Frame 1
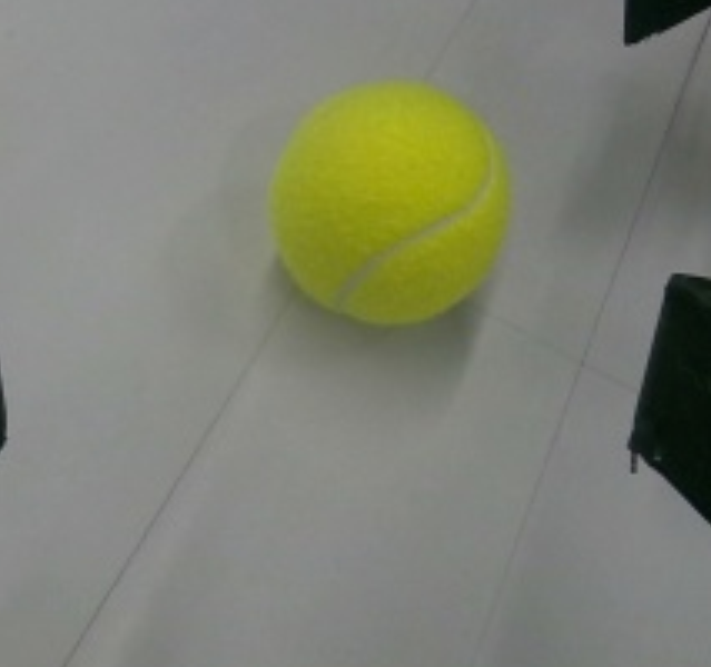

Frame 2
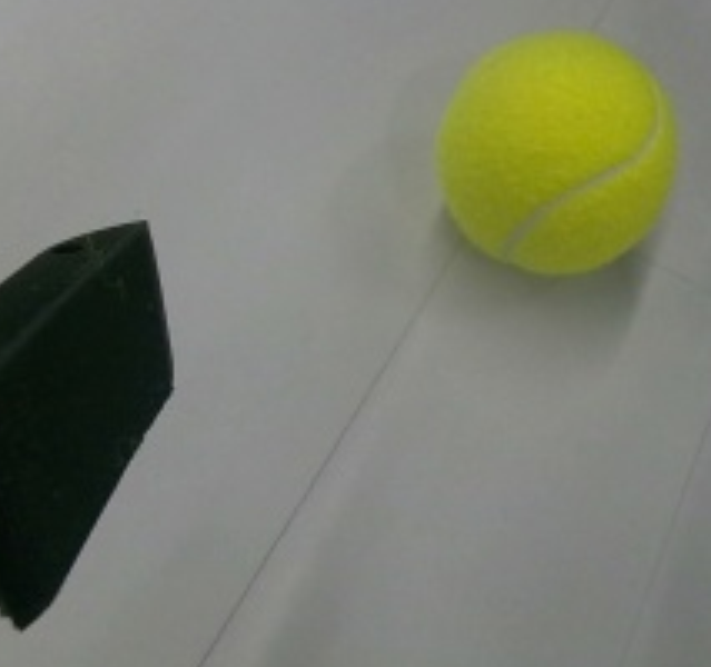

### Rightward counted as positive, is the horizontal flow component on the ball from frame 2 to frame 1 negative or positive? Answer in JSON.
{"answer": "negative"}

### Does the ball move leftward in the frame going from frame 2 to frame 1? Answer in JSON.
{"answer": "yes"}

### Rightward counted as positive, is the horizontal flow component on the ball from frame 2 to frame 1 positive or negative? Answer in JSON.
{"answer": "negative"}

